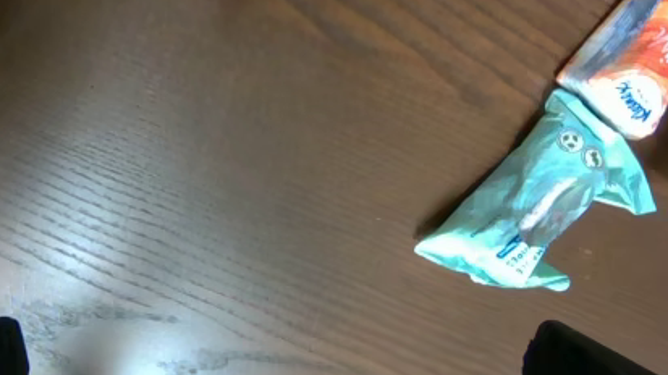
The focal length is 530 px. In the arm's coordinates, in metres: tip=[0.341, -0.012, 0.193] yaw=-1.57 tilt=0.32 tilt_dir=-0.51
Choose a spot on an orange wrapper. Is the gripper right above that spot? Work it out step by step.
Orange wrapper: at (654, 41)
Going straight down, the gripper lands at: (212, 160)
Error right in the image ≈ 0.233 m
Error up in the image ≈ 0.068 m
Image right, in the arm's axes = (cos(yaw), sin(yaw)) = (cos(-1.57), sin(-1.57)) = (0.001, -1.000)
Image up, in the arm's axes = (-sin(yaw), cos(yaw)) = (1.000, 0.001)
Move = error right × image right + error up × image up = 0.233 × (0.001, -1.000) + 0.068 × (1.000, 0.001) = (0.068, -0.233) m
Target = tip + move = (0.341, -0.012) + (0.068, -0.233) = (0.409, -0.245) m
Length of the move = √(0.068² + (-0.233)²) = 0.243 m
Lined up (within 0.02 m)? 0.243 ≥ 0.02, so no
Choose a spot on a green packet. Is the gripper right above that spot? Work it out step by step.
Green packet: at (571, 165)
Going straight down, the gripper lands at: (212, 160)
Error right in the image ≈ 0.191 m
Error up in the image ≈ 0.001 m
Image right, in the arm's axes = (cos(yaw), sin(yaw)) = (cos(-1.57), sin(-1.57)) = (0.001, -1.000)
Image up, in the arm's axes = (-sin(yaw), cos(yaw)) = (1.000, 0.001)
Move = error right × image right + error up × image up = 0.191 × (0.001, -1.000) + 0.001 × (1.000, 0.001) = (0.001, -0.191) m
Target = tip + move = (0.341, -0.012) + (0.001, -0.191) = (0.342, -0.203) m
Length of the move = √(0.001² + (-0.191)²) = 0.191 m
Lined up (within 0.02 m)? 0.191 ≥ 0.02, so no
